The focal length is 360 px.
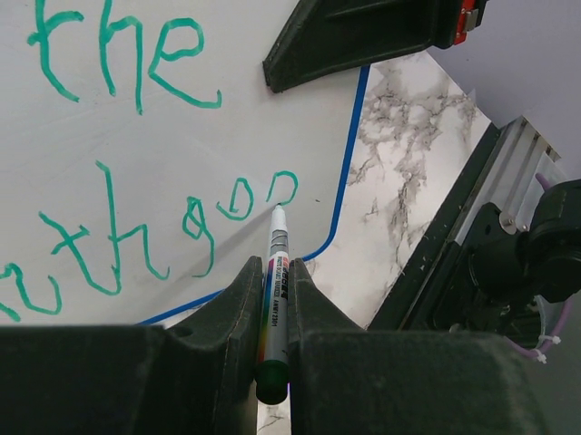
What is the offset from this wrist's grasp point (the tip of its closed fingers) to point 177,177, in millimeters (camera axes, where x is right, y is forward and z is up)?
(-47, 15, 39)

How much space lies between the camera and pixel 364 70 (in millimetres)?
187

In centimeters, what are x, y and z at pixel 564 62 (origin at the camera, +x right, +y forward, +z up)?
(36.3, 47.0, 21.3)

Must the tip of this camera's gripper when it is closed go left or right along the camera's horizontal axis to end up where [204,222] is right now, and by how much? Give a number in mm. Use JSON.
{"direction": "left", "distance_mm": 40}

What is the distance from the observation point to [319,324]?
0.08m

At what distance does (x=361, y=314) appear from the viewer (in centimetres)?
31.2

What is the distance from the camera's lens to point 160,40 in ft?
0.42

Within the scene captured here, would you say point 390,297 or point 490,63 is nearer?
point 390,297

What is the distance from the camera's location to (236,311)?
0.09 metres

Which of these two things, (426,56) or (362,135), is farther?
(426,56)

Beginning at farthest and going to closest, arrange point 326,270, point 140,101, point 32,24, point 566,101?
point 566,101
point 326,270
point 140,101
point 32,24

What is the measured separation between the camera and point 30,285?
0.516 ft

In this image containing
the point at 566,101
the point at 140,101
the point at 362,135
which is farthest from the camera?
the point at 566,101

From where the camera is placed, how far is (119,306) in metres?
0.19

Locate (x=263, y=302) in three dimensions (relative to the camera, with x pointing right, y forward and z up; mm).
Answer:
(-10, 121, -27)

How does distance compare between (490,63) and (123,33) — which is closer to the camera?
(123,33)

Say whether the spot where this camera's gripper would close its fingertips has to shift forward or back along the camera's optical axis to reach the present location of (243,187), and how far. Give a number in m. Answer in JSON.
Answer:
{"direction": "forward", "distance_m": 0.041}

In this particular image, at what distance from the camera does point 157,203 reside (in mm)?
166

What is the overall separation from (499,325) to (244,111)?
354 millimetres

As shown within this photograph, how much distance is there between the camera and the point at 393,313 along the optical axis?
32.9 cm

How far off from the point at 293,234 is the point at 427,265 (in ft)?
0.66

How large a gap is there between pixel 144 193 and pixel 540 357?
1.385 ft

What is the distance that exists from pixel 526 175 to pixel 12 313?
0.59 meters

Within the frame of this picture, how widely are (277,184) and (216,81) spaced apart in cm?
6.9

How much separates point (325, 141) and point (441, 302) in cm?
23.2

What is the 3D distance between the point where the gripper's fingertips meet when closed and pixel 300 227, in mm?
88

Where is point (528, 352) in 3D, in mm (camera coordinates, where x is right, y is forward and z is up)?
(250, 372, -138)
